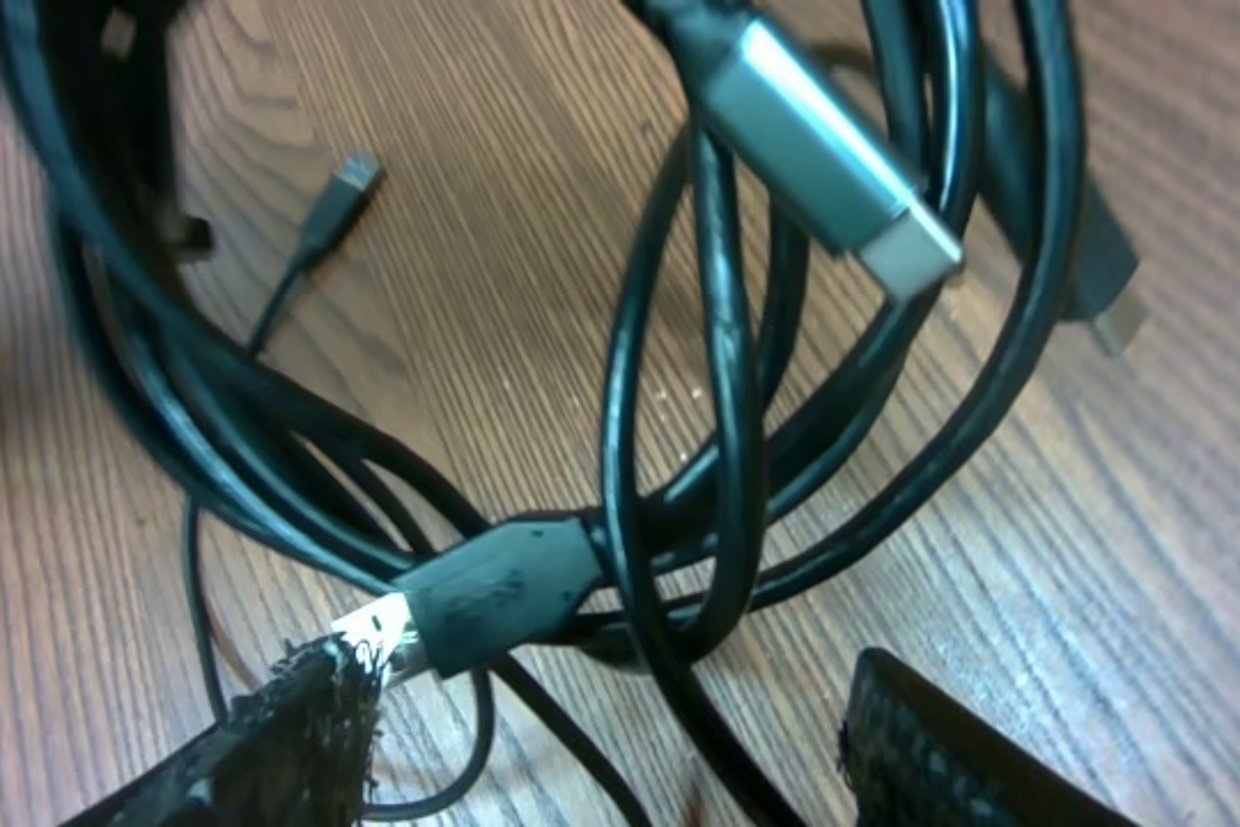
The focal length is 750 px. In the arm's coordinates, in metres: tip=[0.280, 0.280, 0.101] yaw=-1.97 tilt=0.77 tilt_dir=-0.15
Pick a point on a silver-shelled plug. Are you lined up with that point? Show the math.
Silver-shelled plug: pixel (834, 159)
Where the gripper would land, going straight down: (718, 667)
Error right in the image: about 0.029 m
Error up in the image: about 0.046 m
Image right, in the arm's axes = (cos(yaw), sin(yaw)) = (cos(-1.97), sin(-1.97)) = (-0.389, -0.921)
Image up, in the arm's axes = (-sin(yaw), cos(yaw)) = (0.921, -0.389)
Move = error right * image right + error up * image up = 0.029 * (-0.389, -0.921) + 0.046 * (0.921, -0.389) = (0.031, -0.045) m
New position = tip + move = (0.280, 0.280) + (0.031, -0.045) = (0.311, 0.235) m
Distance to move = sqrt(0.031^2 + (-0.045)^2) = 0.055 m
Lined up (within 0.02 m)? 0.055 >= 0.02, so no
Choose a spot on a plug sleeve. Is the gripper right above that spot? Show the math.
Plug sleeve: pixel (504, 584)
Where the gripper would land, going straight down: (718, 667)
Error right in the image: about -0.014 m
Error up in the image: about 0.013 m
Image right, in the arm's axes = (cos(yaw), sin(yaw)) = (cos(-1.97), sin(-1.97)) = (-0.389, -0.921)
Image up, in the arm's axes = (-sin(yaw), cos(yaw)) = (0.921, -0.389)
Move = error right * image right + error up * image up = -0.014 * (-0.389, -0.921) + 0.013 * (0.921, -0.389) = (0.017, 0.008) m
New position = tip + move = (0.280, 0.280) + (0.017, 0.008) = (0.297, 0.288) m
Distance to move = sqrt(0.017^2 + 0.008^2) = 0.019 m
Lined up (within 0.02 m)? 0.019 < 0.02, so yes
